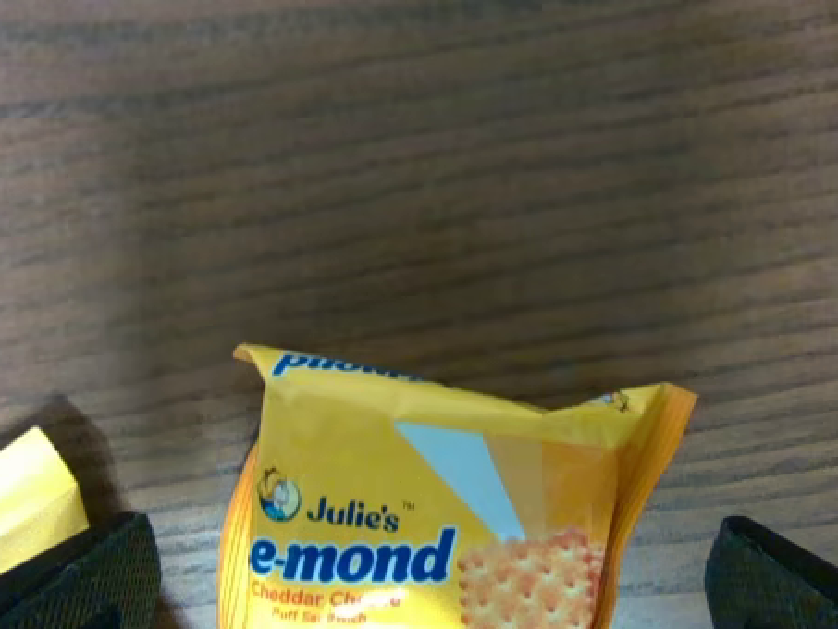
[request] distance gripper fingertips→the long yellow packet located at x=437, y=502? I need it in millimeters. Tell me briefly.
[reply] The distance separating the long yellow packet located at x=437, y=502 from the fingertips is 7 millimeters.
